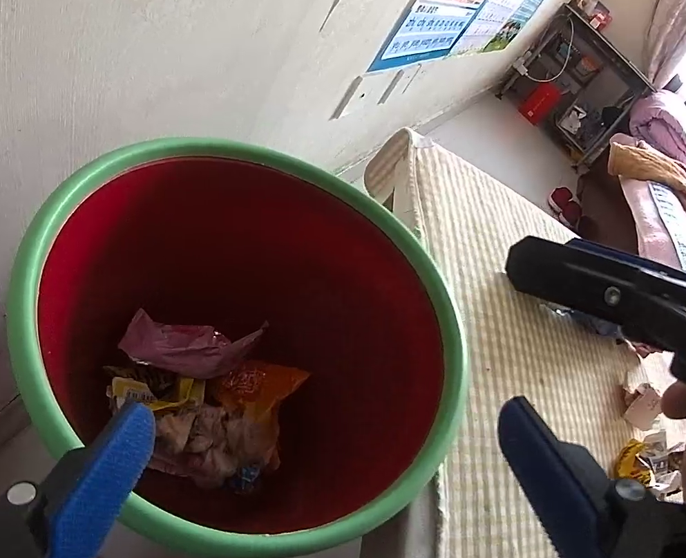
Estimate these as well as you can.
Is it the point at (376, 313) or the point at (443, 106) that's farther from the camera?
The point at (443, 106)
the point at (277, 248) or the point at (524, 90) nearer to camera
The point at (277, 248)
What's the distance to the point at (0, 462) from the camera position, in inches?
Approximately 16.4 inches
